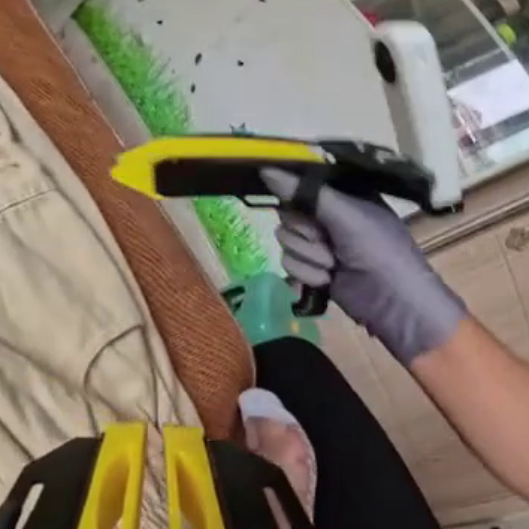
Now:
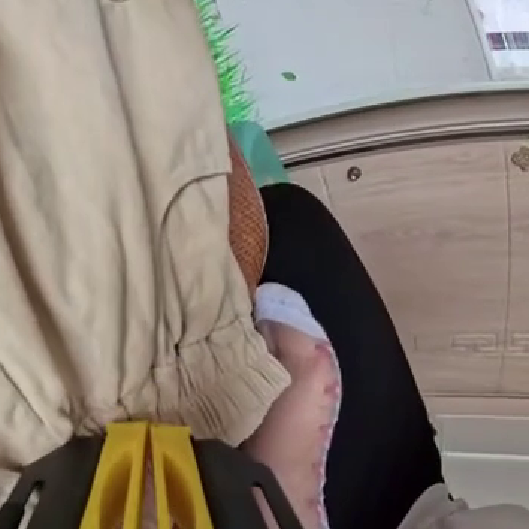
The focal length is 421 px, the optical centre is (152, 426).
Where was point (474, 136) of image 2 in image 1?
[470, 237]
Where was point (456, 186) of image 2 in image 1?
[466, 288]
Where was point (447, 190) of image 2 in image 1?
[459, 294]
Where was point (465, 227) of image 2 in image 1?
[484, 324]
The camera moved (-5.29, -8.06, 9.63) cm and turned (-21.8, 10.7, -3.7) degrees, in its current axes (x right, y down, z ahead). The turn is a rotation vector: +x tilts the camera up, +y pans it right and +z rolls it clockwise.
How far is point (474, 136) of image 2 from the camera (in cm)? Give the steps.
Same point in image 1: (470, 237)
Lens distortion: too large to triangulate
Estimated depth ≈ 82.7 cm
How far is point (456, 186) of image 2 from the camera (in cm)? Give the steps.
Same point in image 1: (466, 288)
Lens distortion: too large to triangulate
Estimated depth ≈ 94.8 cm
